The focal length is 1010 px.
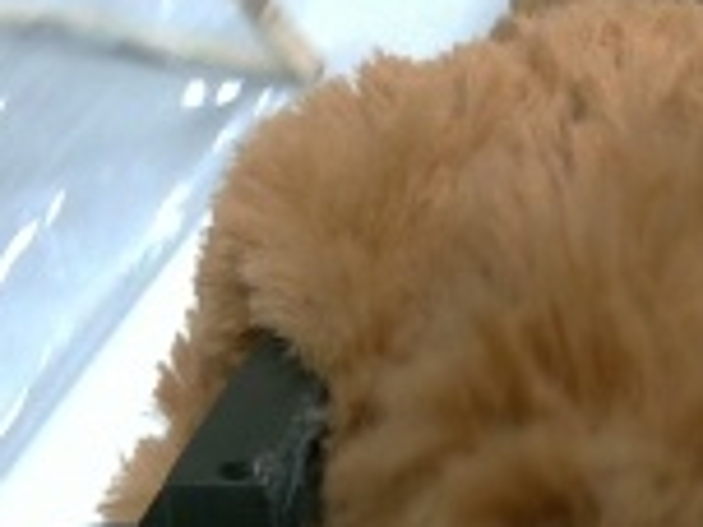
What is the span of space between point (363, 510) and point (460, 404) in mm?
12

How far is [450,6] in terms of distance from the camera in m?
0.339

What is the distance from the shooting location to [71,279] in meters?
0.292

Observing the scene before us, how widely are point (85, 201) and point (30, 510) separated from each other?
101 millimetres

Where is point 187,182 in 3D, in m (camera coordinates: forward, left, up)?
(0.308, 0.046, 0.023)

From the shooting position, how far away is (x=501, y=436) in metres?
0.078

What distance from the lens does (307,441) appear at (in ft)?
0.281

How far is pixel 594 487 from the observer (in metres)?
0.075

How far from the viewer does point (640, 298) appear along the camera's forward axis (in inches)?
3.20

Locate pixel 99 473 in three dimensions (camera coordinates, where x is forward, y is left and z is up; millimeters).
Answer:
(247, 58, -50)

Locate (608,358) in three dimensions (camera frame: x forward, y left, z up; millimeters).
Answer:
(79, -21, -8)

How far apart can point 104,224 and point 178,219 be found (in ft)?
0.071

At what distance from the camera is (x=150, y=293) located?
282 mm

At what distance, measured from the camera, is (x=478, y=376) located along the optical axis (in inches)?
3.19

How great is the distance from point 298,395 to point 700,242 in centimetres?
3.8

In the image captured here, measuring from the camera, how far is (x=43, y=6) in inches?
14.64
